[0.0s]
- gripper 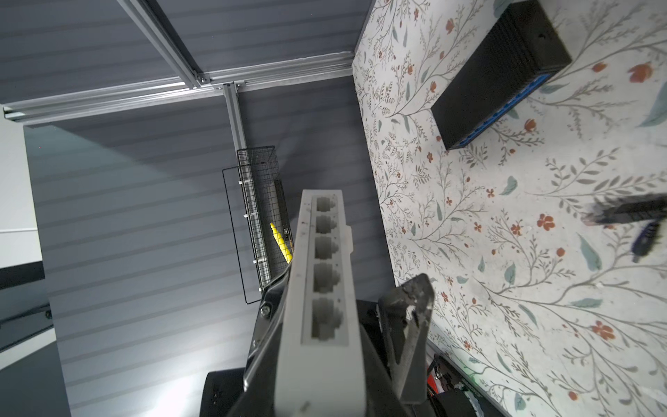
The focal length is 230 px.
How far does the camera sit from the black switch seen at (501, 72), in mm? 227 mm
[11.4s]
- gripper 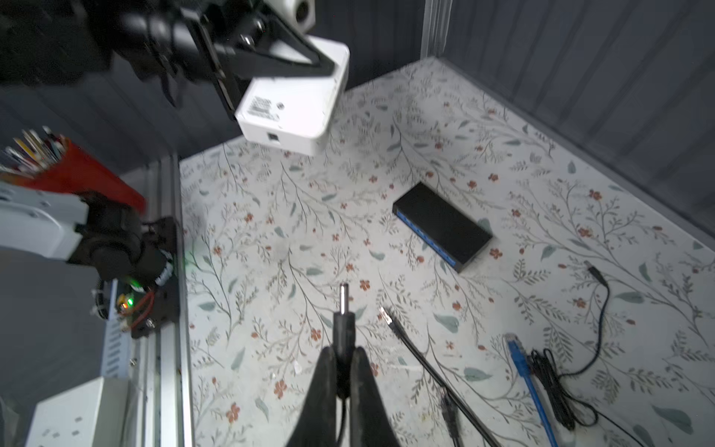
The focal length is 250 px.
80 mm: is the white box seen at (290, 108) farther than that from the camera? yes
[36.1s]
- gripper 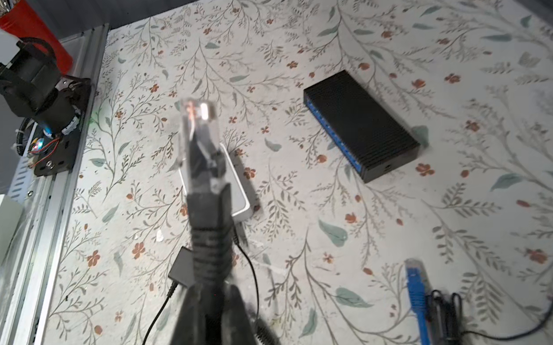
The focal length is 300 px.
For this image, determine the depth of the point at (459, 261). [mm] 336 mm
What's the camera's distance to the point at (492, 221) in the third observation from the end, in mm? 303 mm
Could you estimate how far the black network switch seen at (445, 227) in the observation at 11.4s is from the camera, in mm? 380 mm
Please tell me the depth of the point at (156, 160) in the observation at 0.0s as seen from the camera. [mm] 664 mm
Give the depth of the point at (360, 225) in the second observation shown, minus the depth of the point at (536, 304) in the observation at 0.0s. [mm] 171 mm
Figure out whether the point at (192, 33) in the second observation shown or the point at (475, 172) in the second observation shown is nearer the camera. the point at (192, 33) in the second observation shown
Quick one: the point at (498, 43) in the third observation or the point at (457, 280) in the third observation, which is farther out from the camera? the point at (498, 43) in the third observation
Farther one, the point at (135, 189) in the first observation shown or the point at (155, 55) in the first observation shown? the point at (135, 189) in the first observation shown
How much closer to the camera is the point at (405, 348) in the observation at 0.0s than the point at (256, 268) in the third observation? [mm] 197 mm
